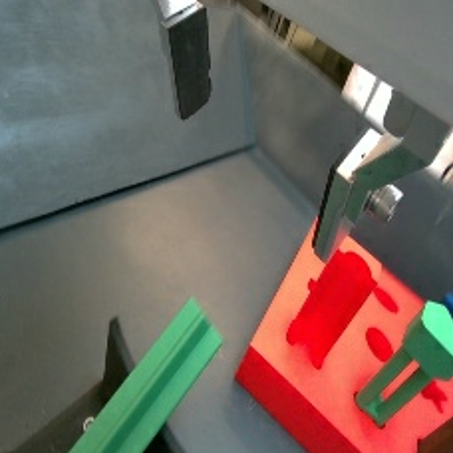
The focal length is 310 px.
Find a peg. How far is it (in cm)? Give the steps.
Location: (150, 390)
Endpoints: (119, 385), (166, 422)
Size in the image = sqrt((166 - 119)**2 + (422 - 385)**2) = 60 px
Physical size ~ 3.8 cm
Distance = focal length * physical size / size in the image = 310 * 3.8 / 60 = 19.6 cm
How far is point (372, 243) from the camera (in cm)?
52.4
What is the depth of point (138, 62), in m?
0.448
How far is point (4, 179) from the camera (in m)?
0.325
